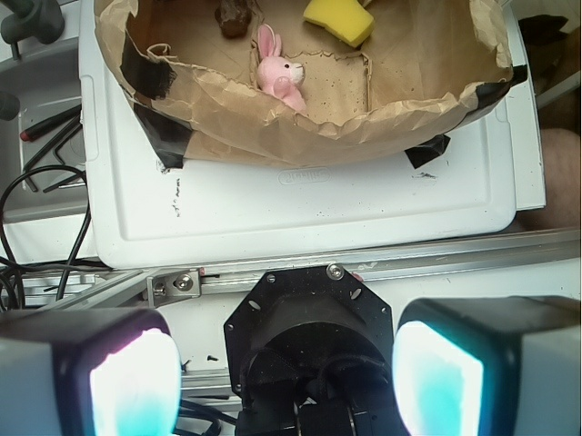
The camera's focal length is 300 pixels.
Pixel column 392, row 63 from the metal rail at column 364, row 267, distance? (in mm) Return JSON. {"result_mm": 190}
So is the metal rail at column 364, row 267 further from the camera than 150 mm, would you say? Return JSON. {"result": true}
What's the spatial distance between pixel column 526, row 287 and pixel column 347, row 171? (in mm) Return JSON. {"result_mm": 216}
